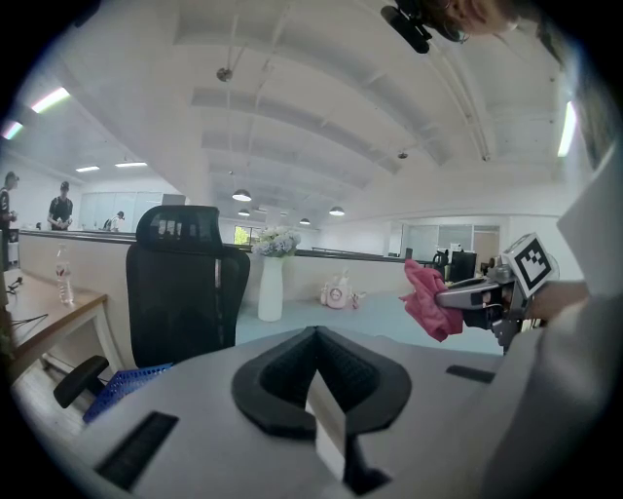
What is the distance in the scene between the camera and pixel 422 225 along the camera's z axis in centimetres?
394.2

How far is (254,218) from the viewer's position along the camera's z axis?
565.1 centimetres

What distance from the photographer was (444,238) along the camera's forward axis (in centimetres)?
354.6

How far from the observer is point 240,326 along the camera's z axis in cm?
43.3

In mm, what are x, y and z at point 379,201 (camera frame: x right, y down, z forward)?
(1982, -1506, 4107)

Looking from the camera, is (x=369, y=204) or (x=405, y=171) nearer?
(x=405, y=171)

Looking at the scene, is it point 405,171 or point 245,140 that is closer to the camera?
point 245,140

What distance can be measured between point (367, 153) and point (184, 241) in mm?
4058

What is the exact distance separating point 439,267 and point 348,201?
13.638 ft

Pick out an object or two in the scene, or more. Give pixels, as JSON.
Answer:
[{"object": "cloth", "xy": [425, 299]}]

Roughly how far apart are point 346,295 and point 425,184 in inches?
161.76

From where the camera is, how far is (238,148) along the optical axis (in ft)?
10.240

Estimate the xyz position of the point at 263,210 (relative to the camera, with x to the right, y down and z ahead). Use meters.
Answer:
(-2.010, -1.637, 5.584)

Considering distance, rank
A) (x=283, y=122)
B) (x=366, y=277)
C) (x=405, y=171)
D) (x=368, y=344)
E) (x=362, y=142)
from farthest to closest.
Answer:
(x=405, y=171) > (x=362, y=142) > (x=283, y=122) > (x=366, y=277) > (x=368, y=344)

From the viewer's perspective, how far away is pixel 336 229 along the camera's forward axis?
5.567 metres

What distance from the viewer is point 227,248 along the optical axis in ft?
1.546

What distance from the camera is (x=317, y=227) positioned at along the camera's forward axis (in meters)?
5.863

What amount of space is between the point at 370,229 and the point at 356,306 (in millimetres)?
4411
